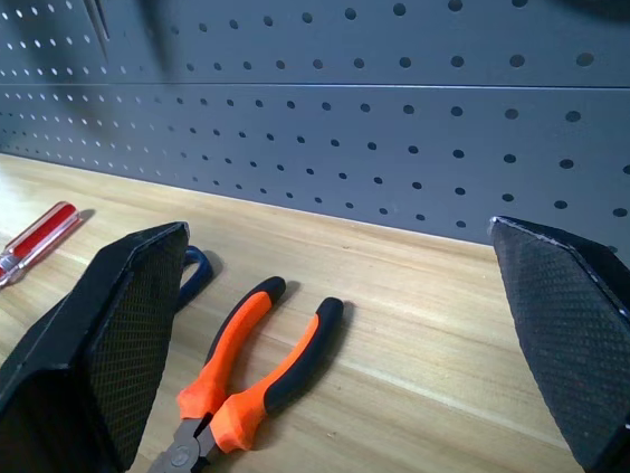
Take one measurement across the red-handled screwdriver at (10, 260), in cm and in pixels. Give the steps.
Real span ≈ 2.4 cm
Endpoints: (2, 251), (21, 274)
Span in pixels = √((21 − 2)² + (274 − 251)²) = 30 px
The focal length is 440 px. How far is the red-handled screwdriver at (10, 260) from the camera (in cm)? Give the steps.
Depth = focal length × real span ÷ span in pixels = 440 × 2.4 ÷ 30 = 35.2 cm
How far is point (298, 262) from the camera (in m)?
0.29
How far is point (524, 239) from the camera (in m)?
0.09
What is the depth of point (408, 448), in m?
0.19
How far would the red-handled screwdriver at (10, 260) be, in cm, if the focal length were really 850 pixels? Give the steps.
Depth = focal length × real span ÷ span in pixels = 850 × 2.4 ÷ 30 = 68.0 cm
